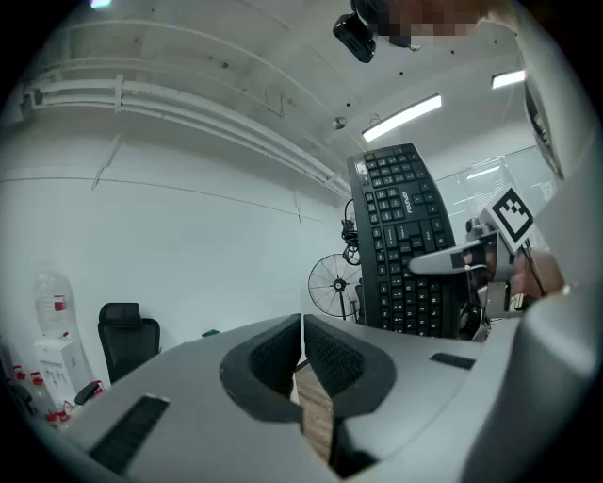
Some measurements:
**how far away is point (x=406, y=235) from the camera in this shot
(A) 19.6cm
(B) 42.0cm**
(A)

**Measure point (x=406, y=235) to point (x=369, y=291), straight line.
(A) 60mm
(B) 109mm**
(B)

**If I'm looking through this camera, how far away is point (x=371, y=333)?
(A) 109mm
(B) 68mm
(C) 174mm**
(B)

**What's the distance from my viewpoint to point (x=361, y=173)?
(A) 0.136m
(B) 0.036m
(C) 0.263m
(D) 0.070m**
(C)

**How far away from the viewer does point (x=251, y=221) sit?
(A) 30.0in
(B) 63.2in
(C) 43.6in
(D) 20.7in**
(D)

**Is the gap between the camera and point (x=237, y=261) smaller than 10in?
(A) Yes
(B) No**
(B)

